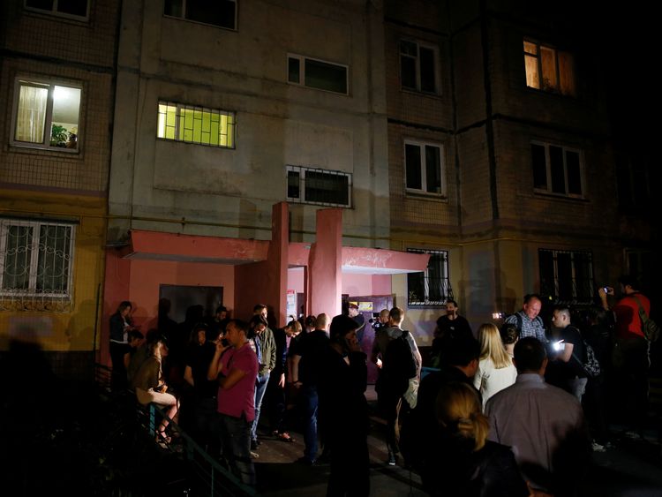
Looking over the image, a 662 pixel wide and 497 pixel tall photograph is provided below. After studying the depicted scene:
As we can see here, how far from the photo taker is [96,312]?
11.1 meters

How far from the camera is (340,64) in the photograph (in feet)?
48.6

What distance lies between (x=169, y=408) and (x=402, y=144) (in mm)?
10396

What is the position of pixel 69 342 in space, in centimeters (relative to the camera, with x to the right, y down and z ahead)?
(-550, 197, 1087)

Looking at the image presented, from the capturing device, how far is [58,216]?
36.7 ft

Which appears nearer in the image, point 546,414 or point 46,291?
point 546,414

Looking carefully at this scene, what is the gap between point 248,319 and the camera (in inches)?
484

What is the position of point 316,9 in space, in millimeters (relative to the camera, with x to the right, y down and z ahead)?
(-411, -6757, 14602)

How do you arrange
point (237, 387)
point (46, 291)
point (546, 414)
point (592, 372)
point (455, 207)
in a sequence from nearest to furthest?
point (546, 414) → point (237, 387) → point (592, 372) → point (46, 291) → point (455, 207)

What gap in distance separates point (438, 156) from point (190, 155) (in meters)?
7.57

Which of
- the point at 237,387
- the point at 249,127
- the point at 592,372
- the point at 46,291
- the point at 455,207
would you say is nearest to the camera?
the point at 237,387

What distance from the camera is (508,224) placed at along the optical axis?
14.4 metres

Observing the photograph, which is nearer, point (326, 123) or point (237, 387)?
point (237, 387)

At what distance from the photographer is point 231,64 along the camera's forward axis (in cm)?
1333

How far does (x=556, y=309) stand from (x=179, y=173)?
29.2 ft

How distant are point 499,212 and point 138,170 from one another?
952 centimetres

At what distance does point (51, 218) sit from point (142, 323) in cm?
301

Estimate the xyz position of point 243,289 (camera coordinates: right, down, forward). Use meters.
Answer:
(-2.15, 1.00, 12.68)

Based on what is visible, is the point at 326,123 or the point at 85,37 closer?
the point at 85,37

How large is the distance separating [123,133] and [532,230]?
11117 mm

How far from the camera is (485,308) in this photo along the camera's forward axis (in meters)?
14.5

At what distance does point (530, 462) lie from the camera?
3.42m

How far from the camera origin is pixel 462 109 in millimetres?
15938
